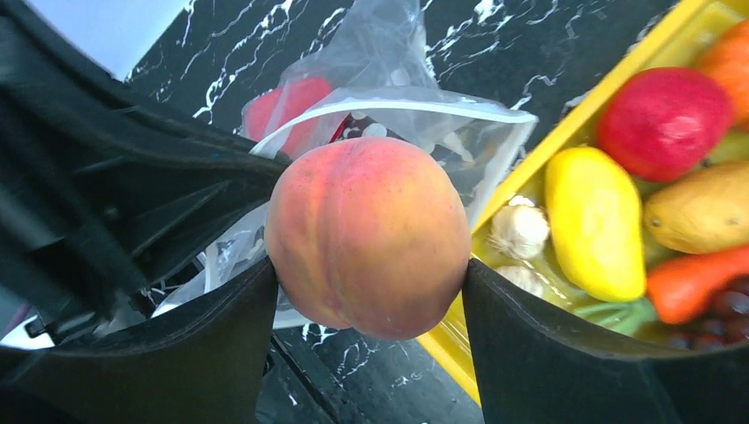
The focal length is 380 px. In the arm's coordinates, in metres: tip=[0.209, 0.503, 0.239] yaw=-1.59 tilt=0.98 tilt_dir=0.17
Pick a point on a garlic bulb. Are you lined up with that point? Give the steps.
Garlic bulb: at (518, 234)
Going straight down, the gripper lands at: (354, 261)
Error right in the image ≈ 0.078 m
Error up in the image ≈ 0.014 m
Image right, in the arm's axes = (cos(yaw), sin(yaw)) = (cos(-1.59), sin(-1.59)) = (-0.019, -1.000)
Image up, in the arm's axes = (-sin(yaw), cos(yaw)) = (1.000, -0.019)
Move = error right × image right + error up × image up = 0.078 × (-0.019, -1.000) + 0.014 × (1.000, -0.019) = (0.013, -0.078) m
Goal = tip + move = (0.209, 0.503) + (0.013, -0.078) = (0.222, 0.425) m
Distance to move = √(0.013² + (-0.078)²) = 0.079 m
Lined up (within 0.02 m)? 0.079 ≥ 0.02, so no
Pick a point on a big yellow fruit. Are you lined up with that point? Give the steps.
Big yellow fruit: at (367, 231)
Going straight down, the gripper lands at: (354, 261)
Error right in the image ≈ 0.014 m
Error up in the image ≈ 0.010 m
Image right, in the arm's axes = (cos(yaw), sin(yaw)) = (cos(-1.59), sin(-1.59)) = (-0.019, -1.000)
Image up, in the arm's axes = (-sin(yaw), cos(yaw)) = (1.000, -0.019)
Move = error right × image right + error up × image up = 0.014 × (-0.019, -1.000) + 0.010 × (1.000, -0.019) = (0.010, -0.014) m
Goal = tip + move = (0.209, 0.503) + (0.010, -0.014) = (0.219, 0.489) m
Distance to move = √(0.010² + (-0.014)²) = 0.017 m
Lined up (within 0.02 m)? 0.017 < 0.02, so yes
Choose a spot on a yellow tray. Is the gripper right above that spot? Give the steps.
Yellow tray: at (661, 49)
Going straight down, the gripper lands at: (354, 261)
Error right in the image ≈ 0.189 m
Error up in the image ≈ 0.157 m
Image right, in the arm's axes = (cos(yaw), sin(yaw)) = (cos(-1.59), sin(-1.59)) = (-0.019, -1.000)
Image up, in the arm's axes = (-sin(yaw), cos(yaw)) = (1.000, -0.019)
Move = error right × image right + error up × image up = 0.189 × (-0.019, -1.000) + 0.157 × (1.000, -0.019) = (0.153, -0.192) m
Goal = tip + move = (0.209, 0.503) + (0.153, -0.192) = (0.362, 0.311) m
Distance to move = √(0.153² + (-0.192)²) = 0.246 m
Lined up (within 0.02 m)? 0.246 ≥ 0.02, so no
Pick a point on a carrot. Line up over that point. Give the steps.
Carrot: at (690, 277)
Going straight down, the gripper lands at: (354, 261)
Error right in the image ≈ 0.195 m
Error up in the image ≈ -0.017 m
Image right, in the arm's axes = (cos(yaw), sin(yaw)) = (cos(-1.59), sin(-1.59)) = (-0.019, -1.000)
Image up, in the arm's axes = (-sin(yaw), cos(yaw)) = (1.000, -0.019)
Move = error right × image right + error up × image up = 0.195 × (-0.019, -1.000) + (-0.017) × (1.000, -0.019) = (-0.021, -0.195) m
Goal = tip + move = (0.209, 0.503) + (-0.021, -0.195) = (0.188, 0.308) m
Distance to move = √((-0.021)² + (-0.195)²) = 0.196 m
Lined up before the move (within 0.02 m)? 0.196 ≥ 0.02, so no
